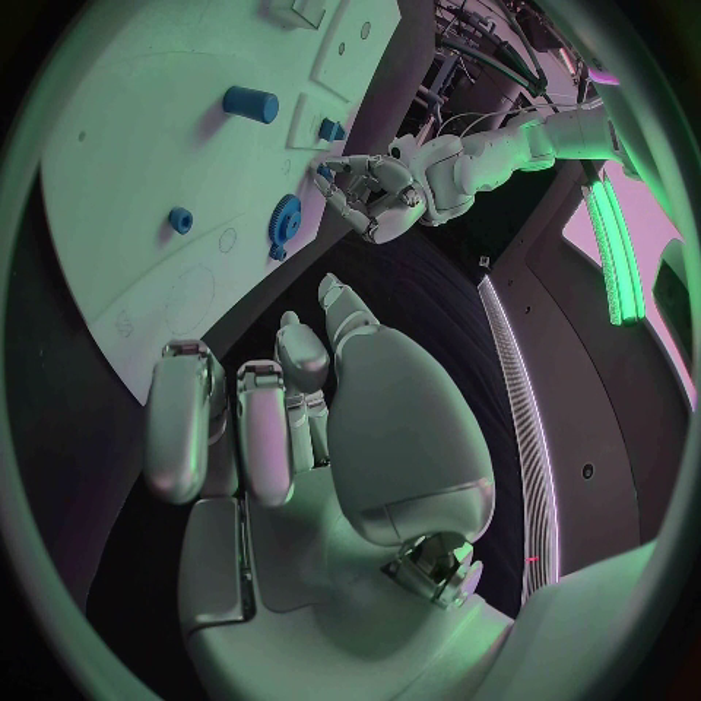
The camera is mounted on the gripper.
Question: Estimate depth: the spot at pixel x=462, y=322.
Answer: 63.9 in from the camera.

Question: Tell me how far it is between the spot at pixel x=215, y=295 and the gear at x=284, y=222.
Answer: 4.6 in or so.

Question: Which is closer to the camera if you compare the gear at x=284, y=222 and the spot at pixel x=449, y=311?
Answer: The gear at x=284, y=222 is closest.

Question: What's the camera depth reading for the spot at pixel x=196, y=175?
Answer: The spot at pixel x=196, y=175 sits about 3.9 in away.

Question: How much distance separates the camera from the spot at pixel x=211, y=320?
Answer: Estimated at 8.2 in.

Question: Which of these two is further from the camera: the spot at pixel x=322, y=146, the spot at pixel x=513, y=428?
Answer: the spot at pixel x=513, y=428

